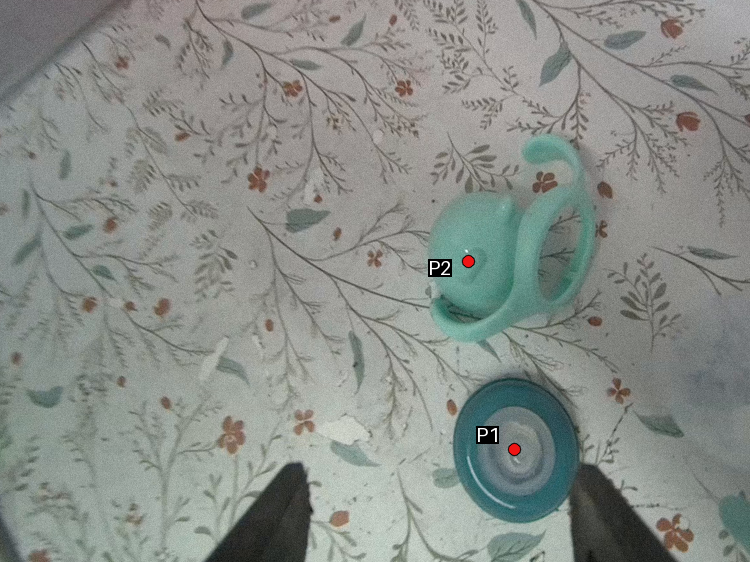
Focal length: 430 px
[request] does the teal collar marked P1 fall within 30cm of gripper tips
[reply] yep
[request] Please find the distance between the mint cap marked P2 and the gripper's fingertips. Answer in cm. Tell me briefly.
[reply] 14.9cm, roughly.
